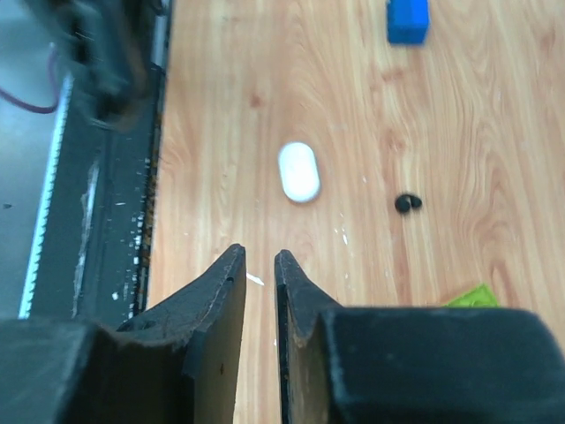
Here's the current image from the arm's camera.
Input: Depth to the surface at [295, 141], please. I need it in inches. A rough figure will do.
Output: 17in.
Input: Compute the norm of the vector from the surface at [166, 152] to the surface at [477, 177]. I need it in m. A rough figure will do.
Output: 0.35m.
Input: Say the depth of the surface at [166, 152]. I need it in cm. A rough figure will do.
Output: 45cm.
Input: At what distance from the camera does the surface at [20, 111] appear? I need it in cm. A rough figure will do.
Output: 48cm.
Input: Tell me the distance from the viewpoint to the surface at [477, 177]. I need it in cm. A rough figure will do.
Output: 41cm.
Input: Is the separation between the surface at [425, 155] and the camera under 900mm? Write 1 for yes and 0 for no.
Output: 1
